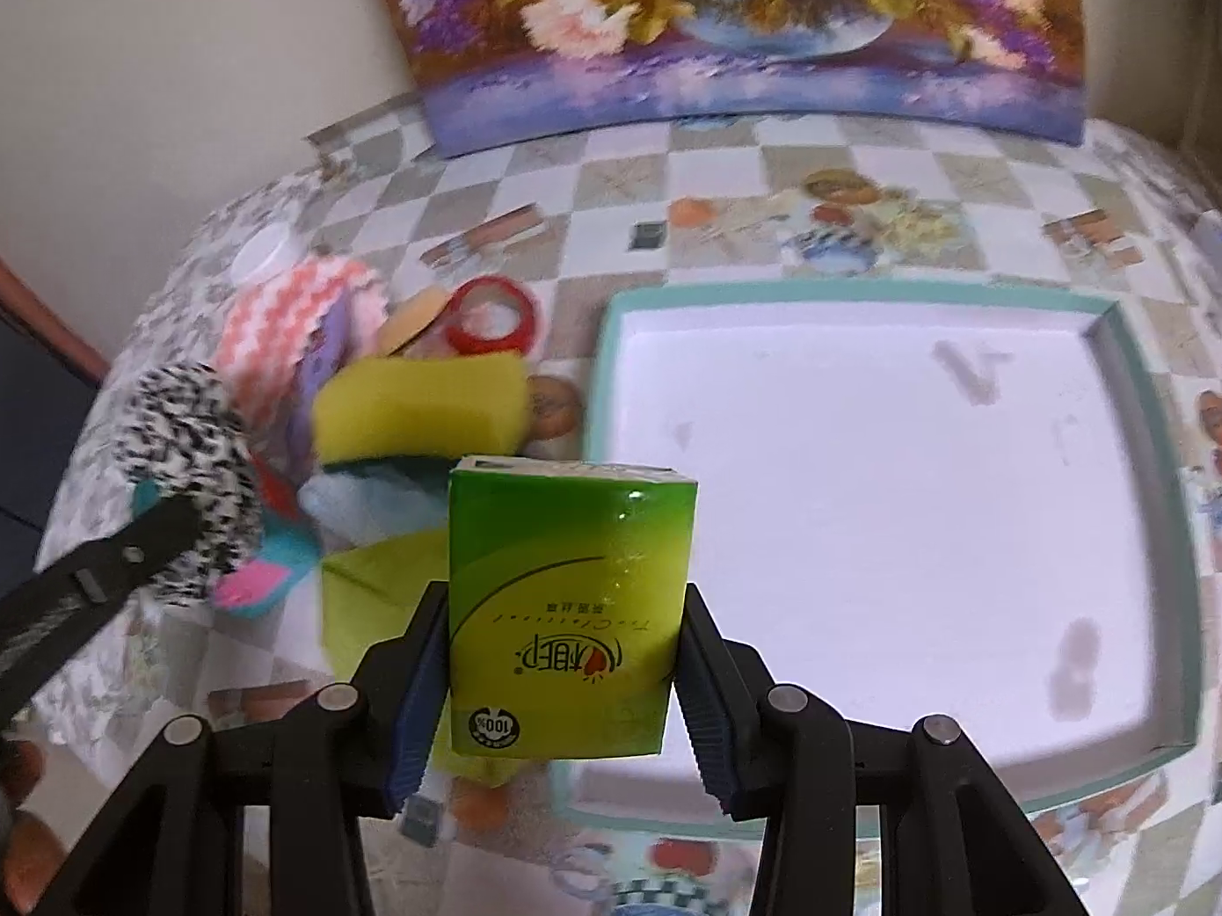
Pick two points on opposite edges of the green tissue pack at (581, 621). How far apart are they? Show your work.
True size ≈ 4.5 cm
Opposite edges: (449, 614), (679, 627)
Size in pixels = √((679 - 449)² + (627 - 614)²) = 230 px
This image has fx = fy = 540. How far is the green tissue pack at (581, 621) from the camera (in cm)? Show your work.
Depth = focal length × true size / size in pixels = 540 × 4.5 / 230 = 10.6 cm
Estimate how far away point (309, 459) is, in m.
0.29
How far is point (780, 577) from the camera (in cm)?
20.4
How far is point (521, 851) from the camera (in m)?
0.18
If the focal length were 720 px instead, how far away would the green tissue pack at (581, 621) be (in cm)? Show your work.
Depth = focal length × true size / size in pixels = 720 × 4.5 / 230 = 14.1 cm
